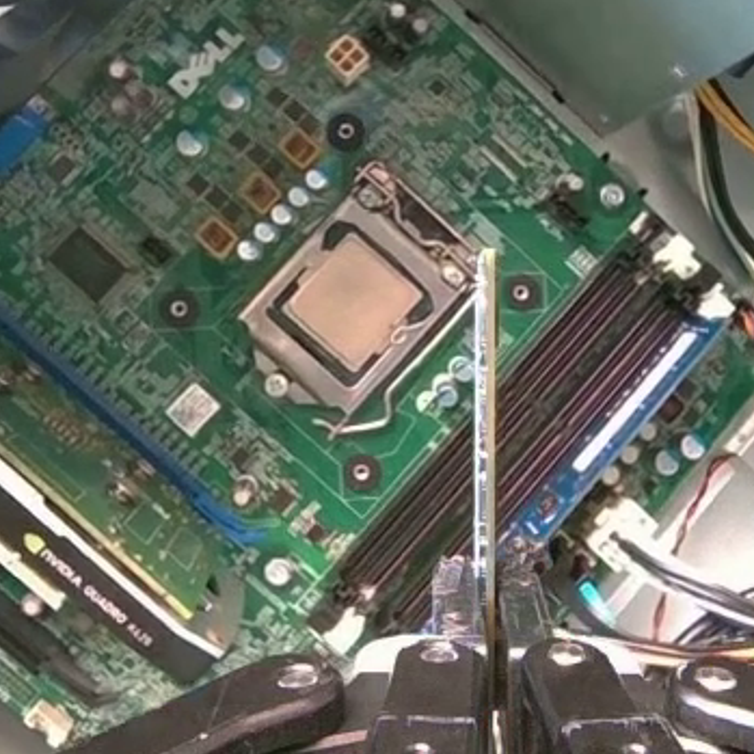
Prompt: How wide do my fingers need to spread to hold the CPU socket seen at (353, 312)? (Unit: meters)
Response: Approximately 0.067 meters.

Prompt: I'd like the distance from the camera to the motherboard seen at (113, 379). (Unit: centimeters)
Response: Approximately 26.0 centimeters.

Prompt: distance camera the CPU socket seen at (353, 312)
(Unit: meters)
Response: Approximately 0.263 meters.

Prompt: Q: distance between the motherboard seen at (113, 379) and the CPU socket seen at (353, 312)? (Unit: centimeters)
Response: Approximately 7.6 centimeters.

